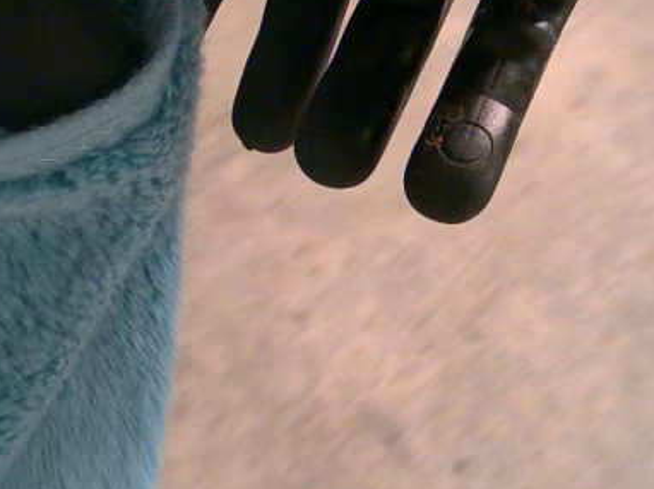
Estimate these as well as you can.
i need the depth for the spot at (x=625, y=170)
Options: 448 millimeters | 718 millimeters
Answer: 718 millimeters
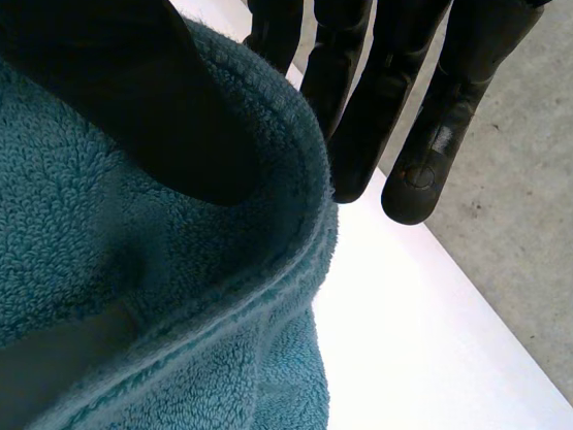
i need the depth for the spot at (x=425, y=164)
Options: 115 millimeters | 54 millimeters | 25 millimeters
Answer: 115 millimeters
